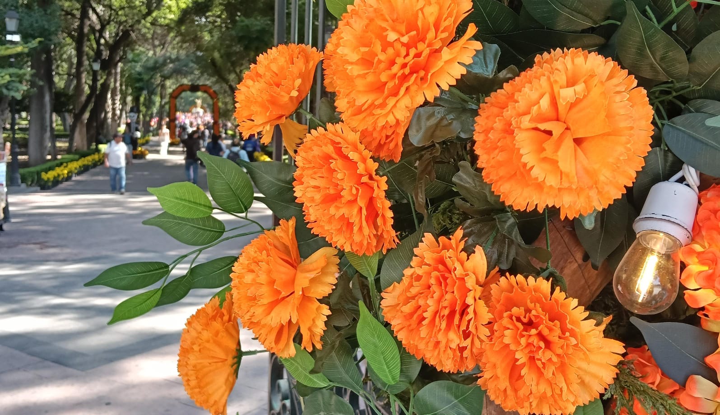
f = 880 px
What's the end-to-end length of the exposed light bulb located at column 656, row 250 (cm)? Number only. 10.0
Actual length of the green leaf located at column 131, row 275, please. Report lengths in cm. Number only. 6.0
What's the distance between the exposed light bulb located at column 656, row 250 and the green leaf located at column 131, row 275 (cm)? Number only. 35.7
